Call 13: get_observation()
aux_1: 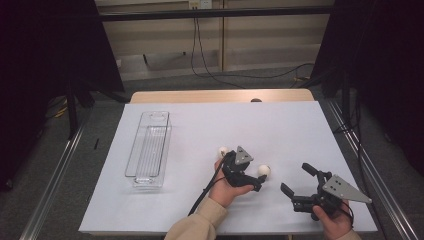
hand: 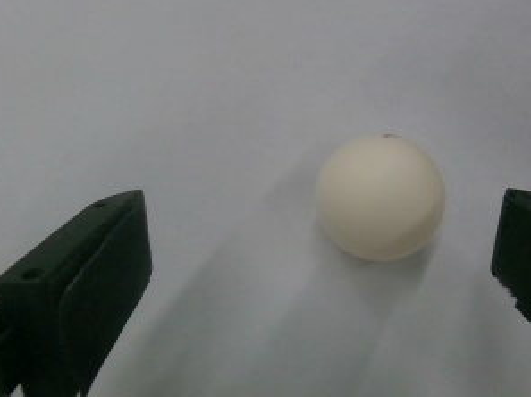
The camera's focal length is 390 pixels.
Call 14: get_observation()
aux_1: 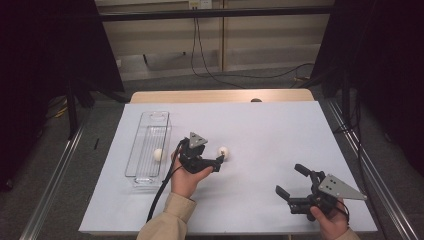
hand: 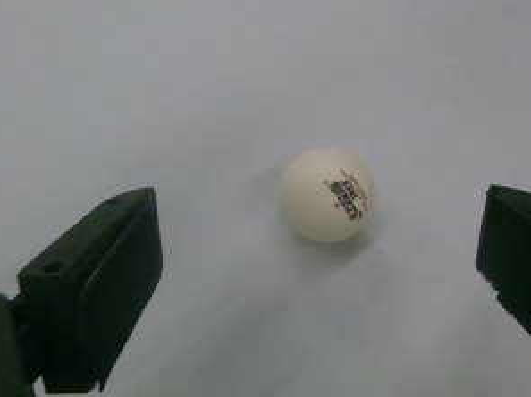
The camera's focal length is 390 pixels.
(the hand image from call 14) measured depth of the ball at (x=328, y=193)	0.145 metres
